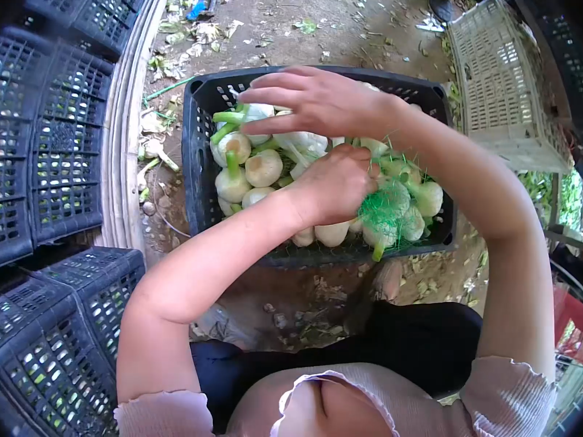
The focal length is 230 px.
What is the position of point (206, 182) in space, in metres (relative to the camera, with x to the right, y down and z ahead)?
(-0.139, -0.060, 0.352)

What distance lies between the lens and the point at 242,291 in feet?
1.864

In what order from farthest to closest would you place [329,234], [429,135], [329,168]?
[329,234]
[329,168]
[429,135]

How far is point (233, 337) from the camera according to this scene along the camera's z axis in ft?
1.619

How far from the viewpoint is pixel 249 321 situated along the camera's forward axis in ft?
1.929

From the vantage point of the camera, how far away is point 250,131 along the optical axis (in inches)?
9.12

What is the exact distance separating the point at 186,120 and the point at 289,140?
15.8 centimetres

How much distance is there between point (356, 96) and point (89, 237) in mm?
691

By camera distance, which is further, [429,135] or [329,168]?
[329,168]

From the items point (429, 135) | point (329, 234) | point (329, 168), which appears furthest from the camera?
point (329, 234)

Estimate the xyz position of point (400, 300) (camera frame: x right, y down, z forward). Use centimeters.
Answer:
(33.0, 24.4, 59.3)

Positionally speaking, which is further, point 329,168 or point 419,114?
point 329,168

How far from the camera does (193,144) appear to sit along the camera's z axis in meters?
0.299

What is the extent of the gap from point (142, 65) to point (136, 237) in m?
0.434

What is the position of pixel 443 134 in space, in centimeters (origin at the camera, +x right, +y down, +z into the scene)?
(13.9, -7.7, 16.1)

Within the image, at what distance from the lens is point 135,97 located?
1.249ft

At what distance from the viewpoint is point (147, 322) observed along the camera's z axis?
153 mm

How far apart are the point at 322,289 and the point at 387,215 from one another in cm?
34.0

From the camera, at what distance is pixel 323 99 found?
7.78 inches

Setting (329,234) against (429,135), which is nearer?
(429,135)

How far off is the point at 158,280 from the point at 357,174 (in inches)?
8.50

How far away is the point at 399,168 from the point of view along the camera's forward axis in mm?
310

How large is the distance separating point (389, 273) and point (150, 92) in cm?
81.5
